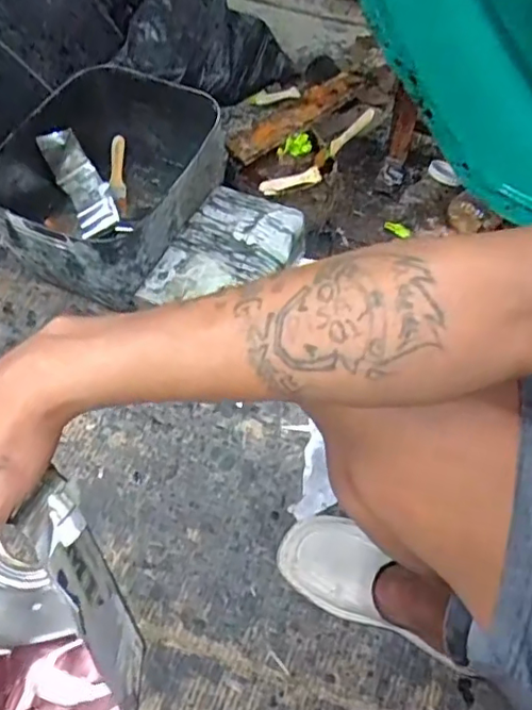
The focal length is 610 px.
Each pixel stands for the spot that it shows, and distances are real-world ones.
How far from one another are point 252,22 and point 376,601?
1.045 metres

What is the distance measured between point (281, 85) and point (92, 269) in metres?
0.694

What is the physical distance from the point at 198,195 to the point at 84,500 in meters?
0.464

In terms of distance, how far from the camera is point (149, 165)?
1.088 m

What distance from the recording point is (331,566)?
0.697 m

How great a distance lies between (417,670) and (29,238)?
2.415ft

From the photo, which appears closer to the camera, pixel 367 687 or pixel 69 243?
pixel 367 687

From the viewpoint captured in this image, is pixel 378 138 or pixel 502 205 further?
pixel 378 138

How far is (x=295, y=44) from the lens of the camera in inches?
54.09

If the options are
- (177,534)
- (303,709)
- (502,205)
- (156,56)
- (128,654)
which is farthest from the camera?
(156,56)

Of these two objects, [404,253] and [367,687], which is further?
[367,687]

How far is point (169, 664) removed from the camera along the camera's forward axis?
2.286 ft

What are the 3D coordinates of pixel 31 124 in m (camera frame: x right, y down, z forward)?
(-0.370, -0.364, 0.945)

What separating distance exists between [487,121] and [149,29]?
62.0 centimetres

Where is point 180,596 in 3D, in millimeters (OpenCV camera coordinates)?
(-103, 290, 731)

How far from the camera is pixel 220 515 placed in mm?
786

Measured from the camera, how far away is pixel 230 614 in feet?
2.363

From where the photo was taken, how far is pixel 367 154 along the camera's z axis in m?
1.139

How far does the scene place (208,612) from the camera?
2.362 feet

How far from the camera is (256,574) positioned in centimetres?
75.0

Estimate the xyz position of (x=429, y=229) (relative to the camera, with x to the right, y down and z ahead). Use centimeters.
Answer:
(28.3, -21.8, 106.1)

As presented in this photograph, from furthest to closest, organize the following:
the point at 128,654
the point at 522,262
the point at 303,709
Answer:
the point at 303,709 → the point at 128,654 → the point at 522,262

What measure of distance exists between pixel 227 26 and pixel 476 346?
1.079m
